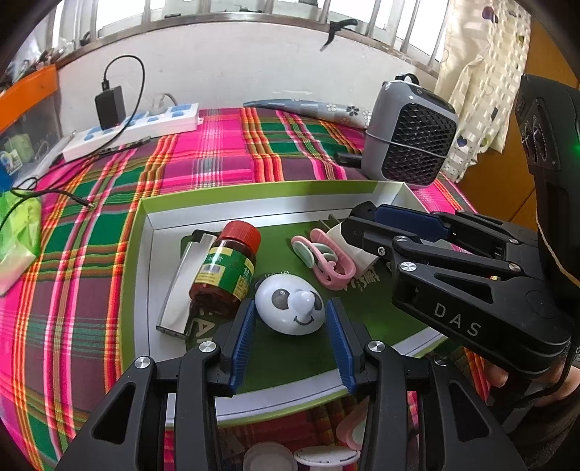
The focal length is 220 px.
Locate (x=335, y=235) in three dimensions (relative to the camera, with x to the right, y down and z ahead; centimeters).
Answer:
(3.4, -0.8, 16.1)

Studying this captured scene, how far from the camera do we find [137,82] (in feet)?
1.025

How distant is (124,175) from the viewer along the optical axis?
199mm

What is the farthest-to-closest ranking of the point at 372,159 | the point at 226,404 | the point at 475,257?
the point at 372,159 → the point at 226,404 → the point at 475,257

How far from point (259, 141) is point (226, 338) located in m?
0.265

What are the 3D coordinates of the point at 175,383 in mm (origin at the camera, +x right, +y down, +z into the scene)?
(-41, 49, 61)

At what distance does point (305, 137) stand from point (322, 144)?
30 millimetres

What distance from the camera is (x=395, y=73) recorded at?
461mm

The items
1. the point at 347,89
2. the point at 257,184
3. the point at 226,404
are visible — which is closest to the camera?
the point at 226,404

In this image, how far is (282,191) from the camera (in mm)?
171

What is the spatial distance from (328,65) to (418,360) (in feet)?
2.038

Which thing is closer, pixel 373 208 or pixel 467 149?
pixel 373 208

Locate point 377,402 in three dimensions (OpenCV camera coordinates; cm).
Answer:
(2.6, 4.6, 5.1)

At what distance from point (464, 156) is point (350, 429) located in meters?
0.981

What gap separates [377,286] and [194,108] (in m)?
0.358

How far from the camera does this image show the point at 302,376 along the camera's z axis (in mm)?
115

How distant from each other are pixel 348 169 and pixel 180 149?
21.4 cm

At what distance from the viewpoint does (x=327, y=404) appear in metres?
0.107

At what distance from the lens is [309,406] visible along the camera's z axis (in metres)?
0.078

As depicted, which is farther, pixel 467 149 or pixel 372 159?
pixel 467 149

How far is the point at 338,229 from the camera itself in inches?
6.44

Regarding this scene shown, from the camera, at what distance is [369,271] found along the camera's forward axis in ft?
0.555

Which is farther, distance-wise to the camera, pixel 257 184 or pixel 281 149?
pixel 281 149
